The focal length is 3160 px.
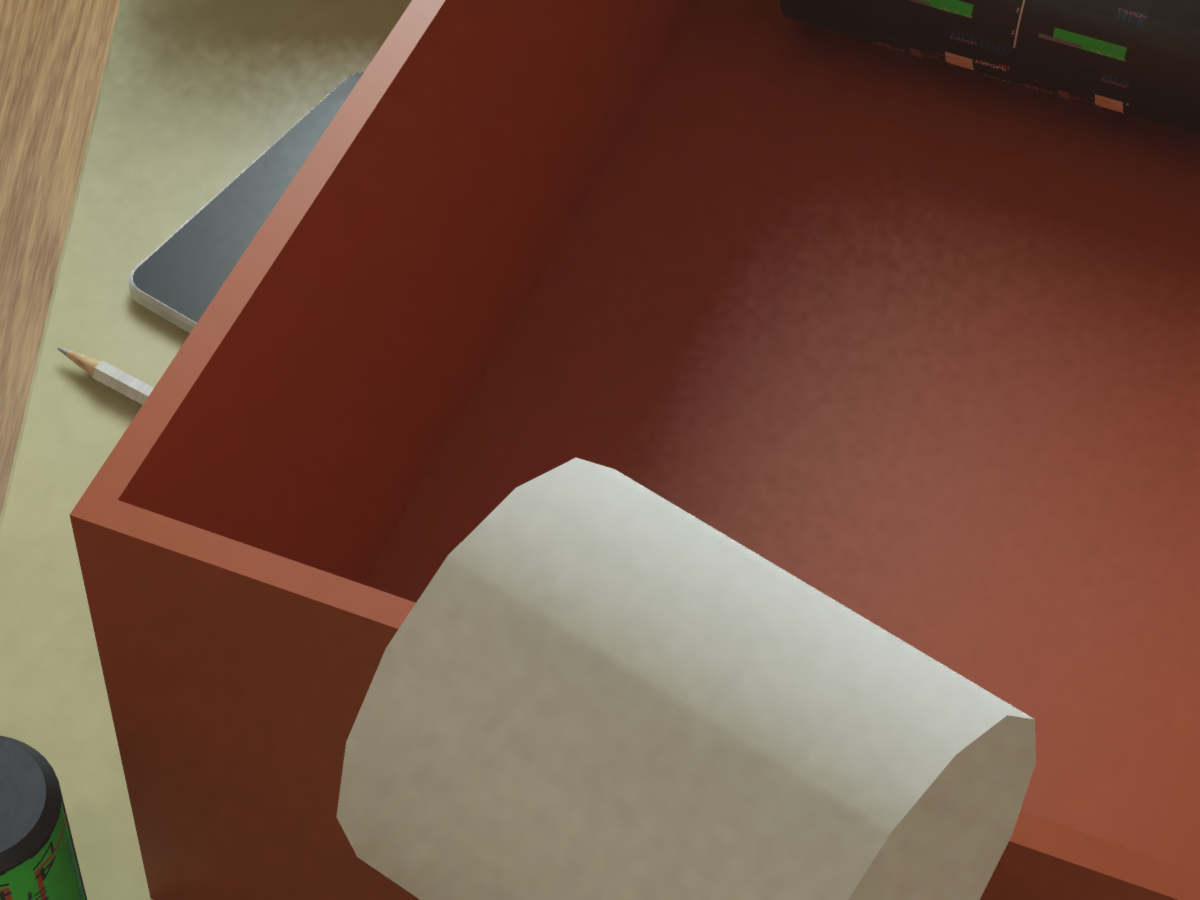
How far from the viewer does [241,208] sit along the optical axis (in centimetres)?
131.1

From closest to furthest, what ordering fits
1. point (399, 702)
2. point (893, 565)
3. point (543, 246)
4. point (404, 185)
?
point (399, 702)
point (404, 185)
point (893, 565)
point (543, 246)

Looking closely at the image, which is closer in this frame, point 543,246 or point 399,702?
point 399,702

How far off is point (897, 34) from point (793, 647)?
83.2 centimetres

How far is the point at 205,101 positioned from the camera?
136.2 cm

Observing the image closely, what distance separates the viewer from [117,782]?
1.14 metres

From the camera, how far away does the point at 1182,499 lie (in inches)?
48.09

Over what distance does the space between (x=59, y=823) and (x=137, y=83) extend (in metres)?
0.47

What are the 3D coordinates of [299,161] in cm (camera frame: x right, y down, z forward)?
(-12.6, -12.1, 132.8)

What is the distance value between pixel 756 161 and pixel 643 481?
0.590ft

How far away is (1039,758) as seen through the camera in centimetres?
114.6

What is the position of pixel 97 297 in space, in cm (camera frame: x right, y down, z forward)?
(-20.5, -6.2, 129.1)

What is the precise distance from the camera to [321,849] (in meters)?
1.03

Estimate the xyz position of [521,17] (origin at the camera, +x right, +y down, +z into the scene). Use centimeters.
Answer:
(-2.9, -16.0, 116.6)

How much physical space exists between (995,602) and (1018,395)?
0.10 meters

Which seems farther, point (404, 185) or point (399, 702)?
point (404, 185)

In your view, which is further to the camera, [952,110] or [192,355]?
[952,110]

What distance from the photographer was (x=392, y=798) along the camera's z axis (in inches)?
21.66

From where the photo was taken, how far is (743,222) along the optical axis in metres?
1.31

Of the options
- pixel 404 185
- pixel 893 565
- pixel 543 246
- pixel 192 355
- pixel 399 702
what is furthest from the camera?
pixel 543 246

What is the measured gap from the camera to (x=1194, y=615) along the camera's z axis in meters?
1.19

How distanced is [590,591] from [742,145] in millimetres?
816

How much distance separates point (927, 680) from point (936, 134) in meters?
0.83
